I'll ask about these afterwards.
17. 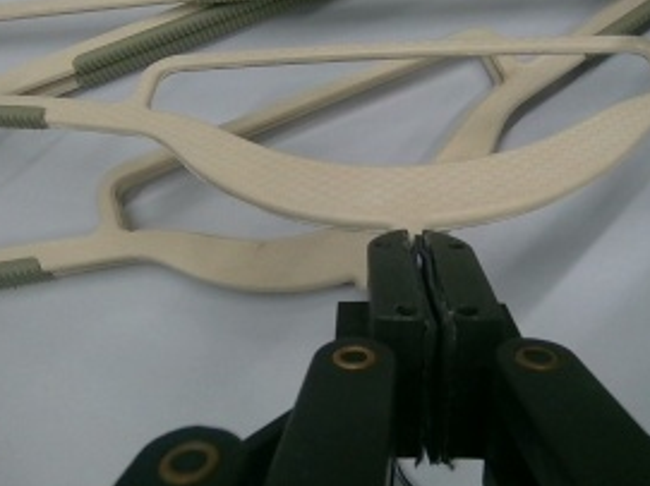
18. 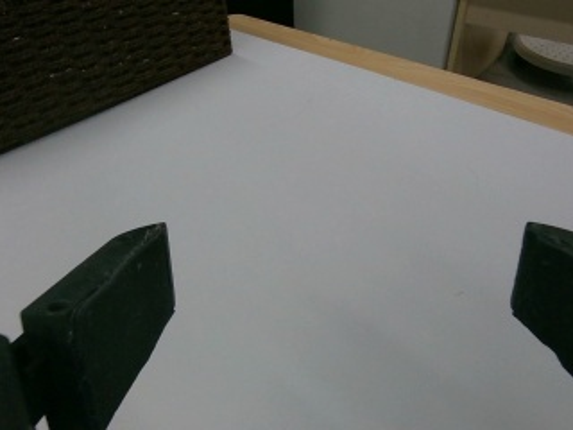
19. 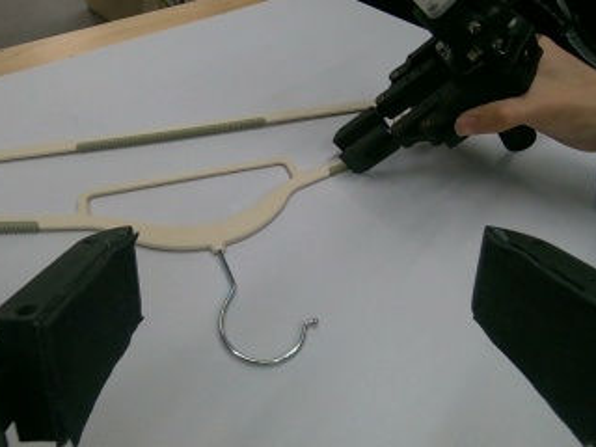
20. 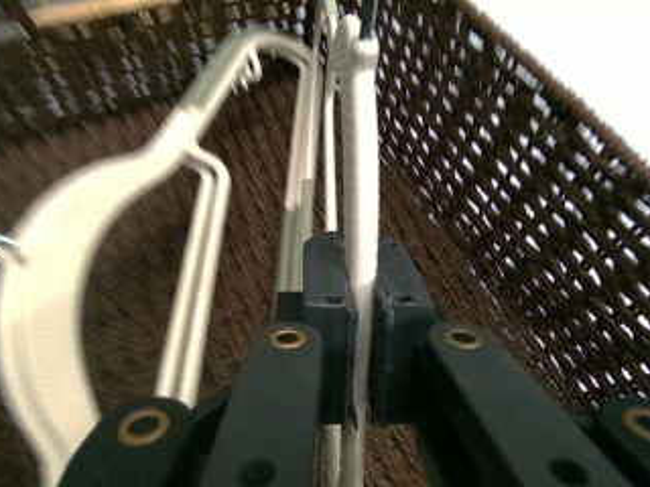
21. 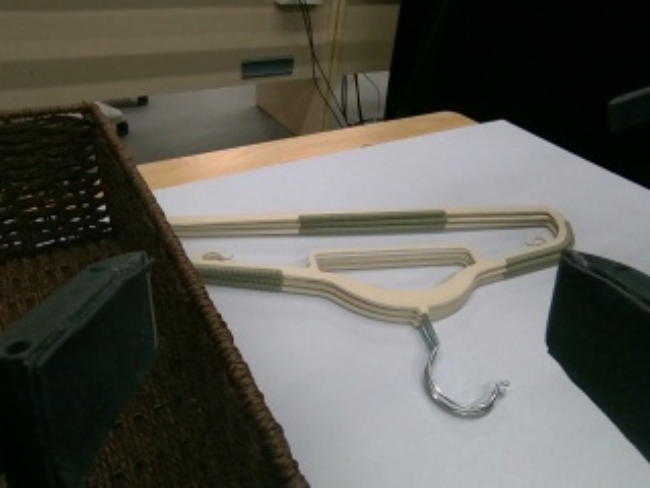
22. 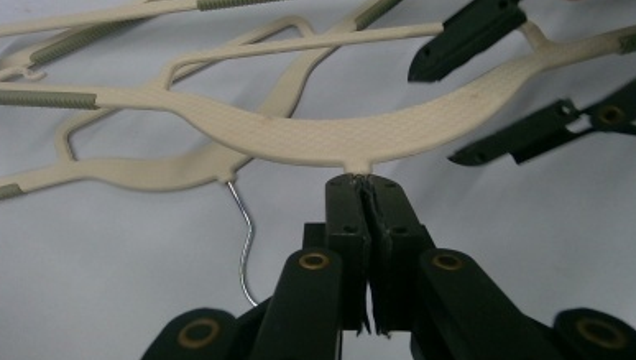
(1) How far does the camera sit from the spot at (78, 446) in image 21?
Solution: Roughly 2.5 inches.
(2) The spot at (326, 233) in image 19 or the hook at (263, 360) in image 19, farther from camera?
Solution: The spot at (326, 233) in image 19.
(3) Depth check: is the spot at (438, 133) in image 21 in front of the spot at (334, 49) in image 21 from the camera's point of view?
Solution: Yes.
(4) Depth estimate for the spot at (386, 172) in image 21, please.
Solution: Roughly 21.1 inches.
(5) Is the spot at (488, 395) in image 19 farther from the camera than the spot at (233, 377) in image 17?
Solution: Yes.
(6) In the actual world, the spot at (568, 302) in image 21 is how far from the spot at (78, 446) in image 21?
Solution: Roughly 3.7 inches.
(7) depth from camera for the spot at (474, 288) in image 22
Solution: Roughly 2.5 inches.
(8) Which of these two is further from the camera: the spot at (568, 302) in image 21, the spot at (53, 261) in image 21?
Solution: The spot at (53, 261) in image 21.
